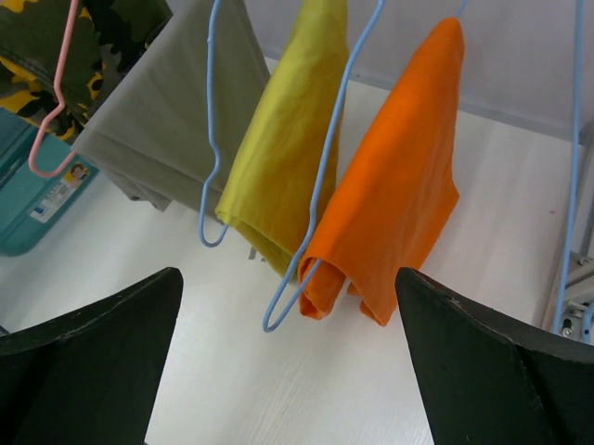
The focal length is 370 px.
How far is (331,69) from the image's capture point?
395mm

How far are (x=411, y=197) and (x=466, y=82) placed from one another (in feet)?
1.36

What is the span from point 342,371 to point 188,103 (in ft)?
1.34

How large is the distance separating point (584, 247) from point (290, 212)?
40.2 cm

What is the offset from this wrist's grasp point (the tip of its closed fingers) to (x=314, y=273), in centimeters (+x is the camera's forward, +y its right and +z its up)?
(14.3, 1.8, -1.8)

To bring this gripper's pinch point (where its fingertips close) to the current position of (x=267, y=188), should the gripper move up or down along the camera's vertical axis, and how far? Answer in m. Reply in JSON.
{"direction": "up", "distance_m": 0.055}

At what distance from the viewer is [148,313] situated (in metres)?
0.11

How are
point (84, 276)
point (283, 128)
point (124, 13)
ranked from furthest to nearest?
1. point (84, 276)
2. point (124, 13)
3. point (283, 128)

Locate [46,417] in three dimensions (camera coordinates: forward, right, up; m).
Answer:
(0.068, -0.048, -0.037)

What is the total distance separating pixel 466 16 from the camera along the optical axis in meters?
0.53

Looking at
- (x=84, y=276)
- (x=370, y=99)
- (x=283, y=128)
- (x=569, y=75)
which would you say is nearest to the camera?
(x=283, y=128)

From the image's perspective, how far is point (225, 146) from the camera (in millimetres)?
538

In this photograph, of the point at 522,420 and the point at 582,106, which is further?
the point at 582,106

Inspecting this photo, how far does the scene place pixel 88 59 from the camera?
43.9cm

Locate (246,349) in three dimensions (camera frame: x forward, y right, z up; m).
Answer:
(0.537, -0.075, -0.183)

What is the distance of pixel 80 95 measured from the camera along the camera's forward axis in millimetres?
439

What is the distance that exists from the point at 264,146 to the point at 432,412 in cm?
26.9

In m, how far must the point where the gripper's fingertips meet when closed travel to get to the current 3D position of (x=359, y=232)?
0.15

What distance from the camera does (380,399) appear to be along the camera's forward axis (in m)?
0.48

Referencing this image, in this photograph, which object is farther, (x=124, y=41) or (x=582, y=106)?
(x=582, y=106)

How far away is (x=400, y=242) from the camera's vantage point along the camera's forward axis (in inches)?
14.18

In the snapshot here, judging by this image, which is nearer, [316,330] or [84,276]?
[316,330]

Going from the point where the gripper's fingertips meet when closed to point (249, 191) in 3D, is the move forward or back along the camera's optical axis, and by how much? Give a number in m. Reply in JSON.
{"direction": "forward", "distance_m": 0.176}

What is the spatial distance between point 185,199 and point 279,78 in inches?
9.72

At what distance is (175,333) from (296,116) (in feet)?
1.29

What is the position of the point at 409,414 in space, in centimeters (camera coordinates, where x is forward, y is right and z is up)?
(46.8, 14.6, -24.6)

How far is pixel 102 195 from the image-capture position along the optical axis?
2.301 ft
